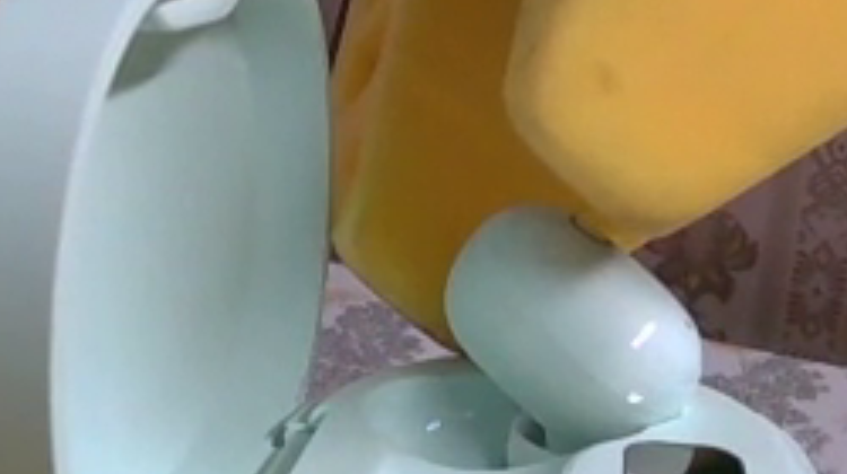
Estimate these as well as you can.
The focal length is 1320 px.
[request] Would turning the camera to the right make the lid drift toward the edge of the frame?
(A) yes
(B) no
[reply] A
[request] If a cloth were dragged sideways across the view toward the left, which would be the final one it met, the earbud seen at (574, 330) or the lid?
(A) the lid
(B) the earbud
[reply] A
